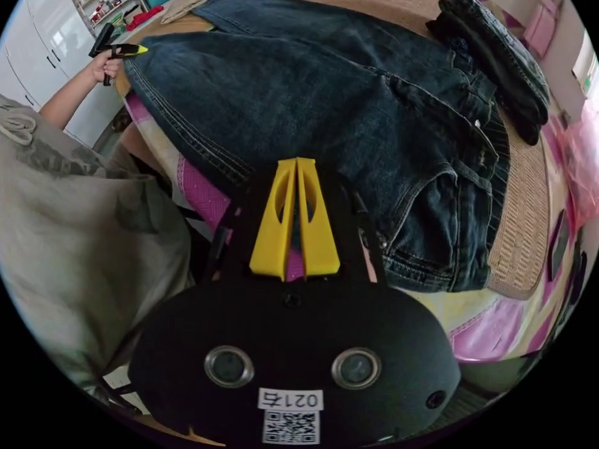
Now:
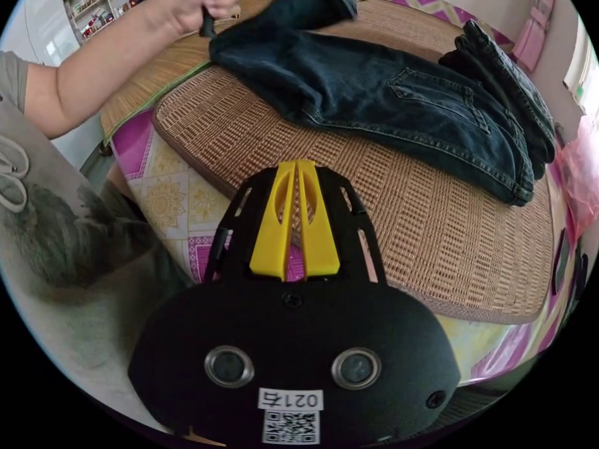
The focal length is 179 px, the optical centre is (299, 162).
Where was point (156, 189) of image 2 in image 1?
[157, 126]
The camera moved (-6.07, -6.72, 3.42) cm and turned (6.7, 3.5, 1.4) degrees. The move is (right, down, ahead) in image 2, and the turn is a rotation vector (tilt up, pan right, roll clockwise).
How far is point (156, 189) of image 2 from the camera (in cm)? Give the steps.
Match in image 1: (157, 126)
Lens distortion: too large to triangulate
Estimated depth ≈ 21.6 cm
